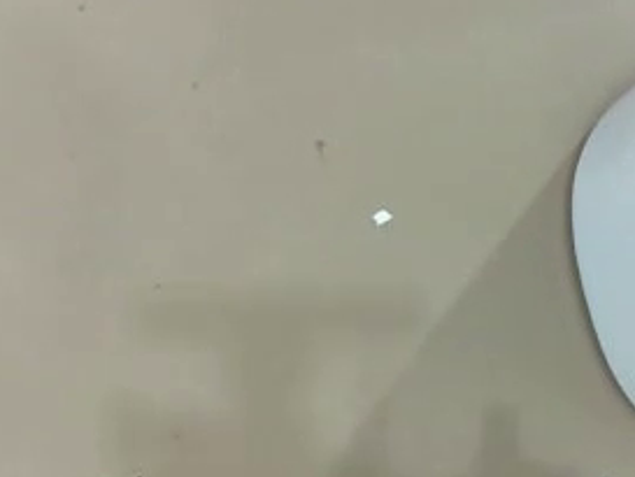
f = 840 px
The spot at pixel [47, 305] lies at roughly 0.242 m from the camera.
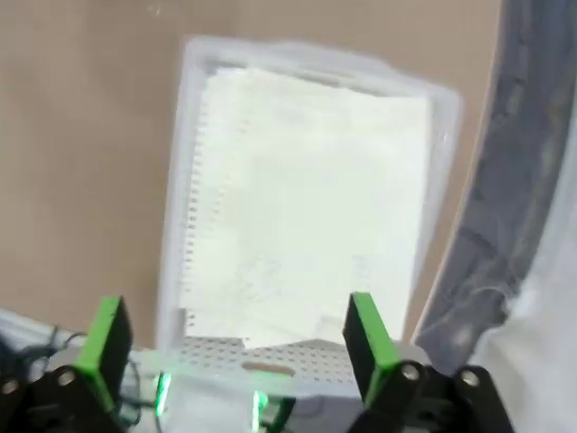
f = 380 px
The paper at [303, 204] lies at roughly 0.340 m from the camera.
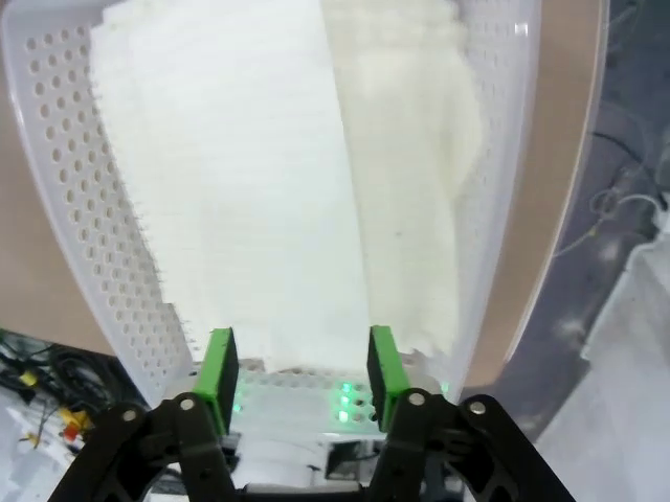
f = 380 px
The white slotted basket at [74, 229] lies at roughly 0.169 m from the camera.
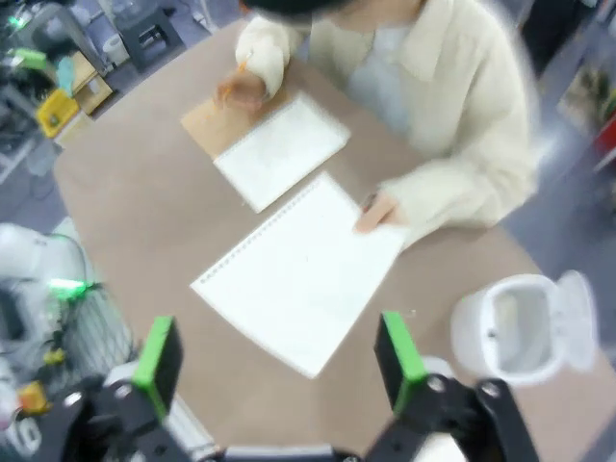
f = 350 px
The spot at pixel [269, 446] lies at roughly 0.473 m from the camera.
